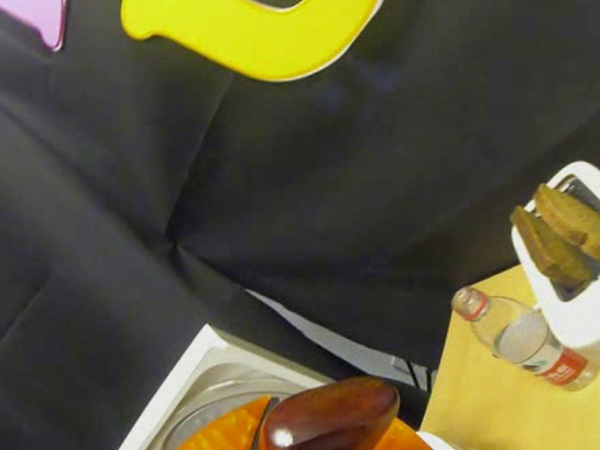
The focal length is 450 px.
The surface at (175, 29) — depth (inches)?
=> approx. 20.2 inches
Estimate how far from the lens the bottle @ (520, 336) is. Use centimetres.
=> approx. 39.2 centimetres
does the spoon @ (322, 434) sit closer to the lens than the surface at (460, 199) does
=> yes
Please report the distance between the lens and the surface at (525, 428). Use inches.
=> approx. 17.8 inches
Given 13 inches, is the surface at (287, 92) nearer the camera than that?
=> no
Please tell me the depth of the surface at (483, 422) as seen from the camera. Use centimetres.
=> approx. 52.1 centimetres
